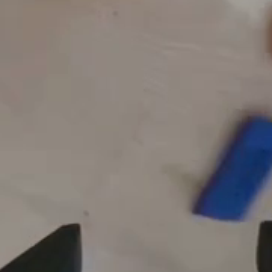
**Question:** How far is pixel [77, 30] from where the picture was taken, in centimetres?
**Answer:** 16.2 centimetres

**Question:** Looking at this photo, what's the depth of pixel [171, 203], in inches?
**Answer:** 8.1 inches

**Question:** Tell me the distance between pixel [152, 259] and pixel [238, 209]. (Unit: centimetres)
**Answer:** 4.5 centimetres

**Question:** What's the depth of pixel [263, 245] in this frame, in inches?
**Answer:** 4.0 inches

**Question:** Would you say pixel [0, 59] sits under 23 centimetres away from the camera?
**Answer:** yes

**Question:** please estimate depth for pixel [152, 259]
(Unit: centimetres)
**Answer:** 22.1 centimetres

